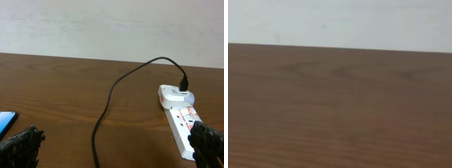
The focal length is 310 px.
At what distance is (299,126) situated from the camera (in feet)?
1.28

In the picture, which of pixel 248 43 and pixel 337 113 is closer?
pixel 337 113

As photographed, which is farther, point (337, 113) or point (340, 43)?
point (340, 43)

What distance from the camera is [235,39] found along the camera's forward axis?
1.958 ft

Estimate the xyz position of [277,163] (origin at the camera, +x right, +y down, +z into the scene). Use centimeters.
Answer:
(-6.8, 8.7, 32.9)

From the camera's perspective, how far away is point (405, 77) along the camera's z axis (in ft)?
1.79

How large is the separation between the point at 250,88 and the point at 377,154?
212mm

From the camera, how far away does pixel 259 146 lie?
0.35 meters

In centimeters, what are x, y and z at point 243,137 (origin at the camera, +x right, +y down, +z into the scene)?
(-11.7, 6.5, 35.9)

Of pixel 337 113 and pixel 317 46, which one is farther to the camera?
pixel 317 46

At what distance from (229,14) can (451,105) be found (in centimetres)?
41.4

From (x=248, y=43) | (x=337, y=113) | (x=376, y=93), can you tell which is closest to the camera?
(x=337, y=113)

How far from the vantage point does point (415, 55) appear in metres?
0.63

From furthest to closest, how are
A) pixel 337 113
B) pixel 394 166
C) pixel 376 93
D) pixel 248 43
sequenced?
pixel 248 43 → pixel 376 93 → pixel 337 113 → pixel 394 166

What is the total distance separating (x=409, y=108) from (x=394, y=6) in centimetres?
22.6

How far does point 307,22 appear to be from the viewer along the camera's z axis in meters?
0.60

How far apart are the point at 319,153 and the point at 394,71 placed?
0.26 metres

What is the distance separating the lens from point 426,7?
60.9 centimetres

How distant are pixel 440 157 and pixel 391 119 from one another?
0.08 meters

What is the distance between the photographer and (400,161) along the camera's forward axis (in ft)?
1.19

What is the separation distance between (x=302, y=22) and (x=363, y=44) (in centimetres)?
12.7

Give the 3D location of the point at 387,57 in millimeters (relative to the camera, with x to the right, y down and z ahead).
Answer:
(85, -49, 610)

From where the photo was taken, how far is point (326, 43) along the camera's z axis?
0.62m
